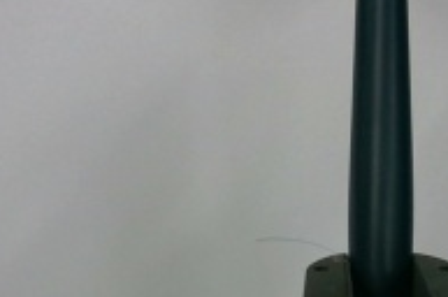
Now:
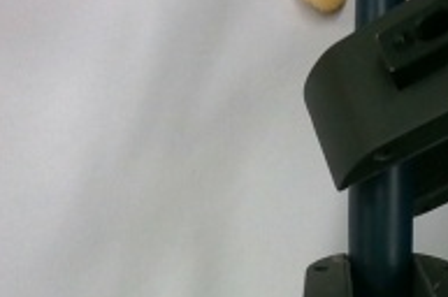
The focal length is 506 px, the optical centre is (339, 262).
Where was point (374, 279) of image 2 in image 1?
on the gripper
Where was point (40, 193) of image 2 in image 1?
[445, 113]
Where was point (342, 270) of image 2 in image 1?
on the gripper
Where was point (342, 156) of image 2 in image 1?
moved
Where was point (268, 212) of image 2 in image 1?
out of view
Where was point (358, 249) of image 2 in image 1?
on the gripper
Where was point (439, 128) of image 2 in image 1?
moved
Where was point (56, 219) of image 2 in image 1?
out of view
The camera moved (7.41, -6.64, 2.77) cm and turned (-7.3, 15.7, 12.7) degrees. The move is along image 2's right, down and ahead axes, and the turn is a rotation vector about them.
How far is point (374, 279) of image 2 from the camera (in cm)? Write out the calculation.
In image 1: it moves with the camera, so can't triangulate
Estimated depth ~ 8.9 cm
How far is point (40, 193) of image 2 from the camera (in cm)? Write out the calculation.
In image 1: (445, 113)
Lens distortion: small
Corrected for the turn = (445, 113) rotated by (7.3, -15.7, -12.7) degrees = (263, 37)
Shift in x = 263 - 40 = 223 px
Pixels from centre = 263 - 339 = -76 px
Depth = (focal length * move right - pixels from centre * move ahead) / shift = (506 * 7.41 - (-76) * 2.77) / 223 = (3749.46 - (-210.52)) / 223 = 3959.98 / 223 = 17.8 cm
